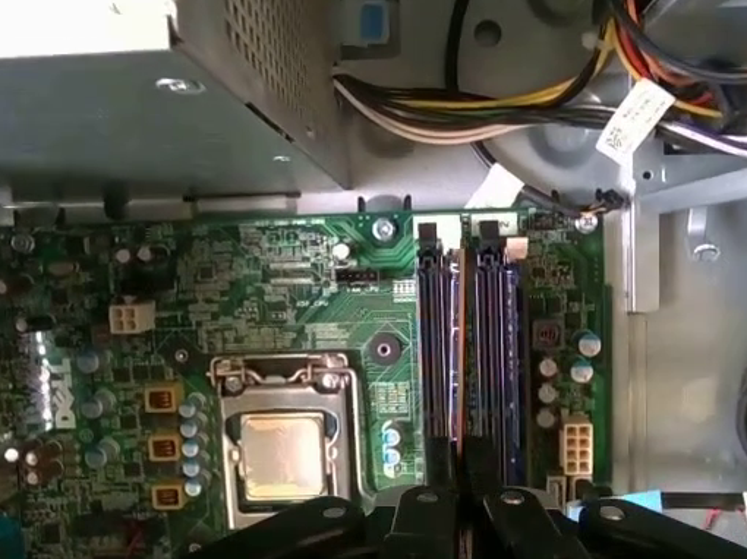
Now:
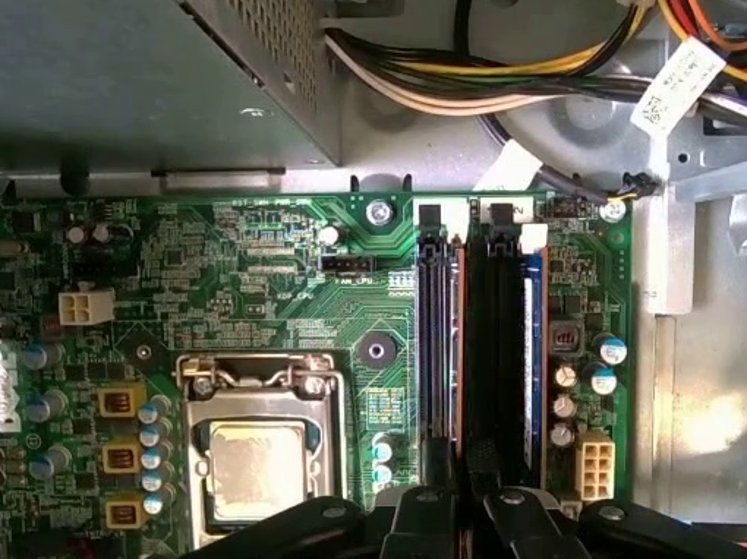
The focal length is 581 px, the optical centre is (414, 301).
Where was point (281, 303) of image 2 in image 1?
[300, 310]
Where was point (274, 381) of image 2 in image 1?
[296, 378]
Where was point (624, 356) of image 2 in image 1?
[599, 349]
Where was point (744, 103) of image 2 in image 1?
[695, 129]
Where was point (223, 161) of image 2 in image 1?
[246, 188]
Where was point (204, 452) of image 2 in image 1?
[236, 442]
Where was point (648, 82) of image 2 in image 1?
[612, 113]
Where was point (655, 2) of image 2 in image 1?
[614, 48]
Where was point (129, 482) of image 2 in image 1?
[171, 468]
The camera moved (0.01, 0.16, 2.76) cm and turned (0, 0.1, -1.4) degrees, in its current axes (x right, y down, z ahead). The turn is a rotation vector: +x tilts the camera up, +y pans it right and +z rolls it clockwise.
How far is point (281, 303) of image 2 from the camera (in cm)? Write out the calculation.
In image 1: (300, 310)
Lens distortion: small
Corrected for the turn = (300, 310) rotated by (0, -0.1, 1.4) degrees = (299, 307)
Disparity in x = 299 − 281 = 18 px
Pixels from centre = 299 − 414 = -115 px
Depth = (focal length × move right − pixels from centre × move ahead) ÷ disparity = (581 × 0.01 − (-115) × 2.76) ÷ 18 = (5.81 − (-317.4)) ÷ 18 = 323.21 ÷ 18 = 18.0 cm
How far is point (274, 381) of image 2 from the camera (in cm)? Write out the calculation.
In image 1: (296, 378)
Lens distortion: small
Corrected for the turn = (296, 378) rotated by (0, -0.1, 1.4) degrees = (293, 375)
Disparity in x = 293 − 274 = 19 px
Pixels from centre = 293 − 414 = -121 px
Depth = (focal length × move right − pixels from centre × move ahead) ÷ disparity = (581 × 0.01 − (-121) × 2.76) ÷ 19 = (5.81 − (-333.96)) ÷ 19 = 339.77 ÷ 19 = 17.9 cm
